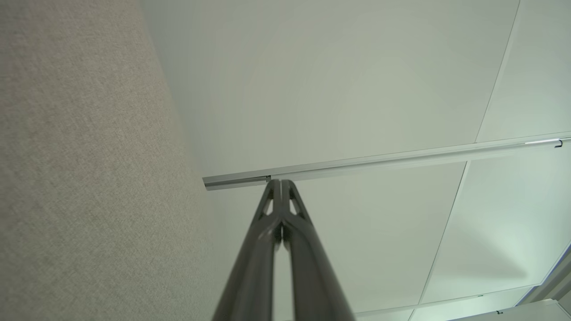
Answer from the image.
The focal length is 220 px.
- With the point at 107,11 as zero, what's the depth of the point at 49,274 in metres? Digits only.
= -0.08
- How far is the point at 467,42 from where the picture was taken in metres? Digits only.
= 0.46
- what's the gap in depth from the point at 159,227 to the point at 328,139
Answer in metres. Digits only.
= 0.31
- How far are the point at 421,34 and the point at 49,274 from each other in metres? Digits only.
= 0.63
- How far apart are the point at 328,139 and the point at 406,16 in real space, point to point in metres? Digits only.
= 0.30
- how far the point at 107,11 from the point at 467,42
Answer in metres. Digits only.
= 0.63
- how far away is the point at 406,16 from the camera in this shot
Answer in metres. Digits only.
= 0.43
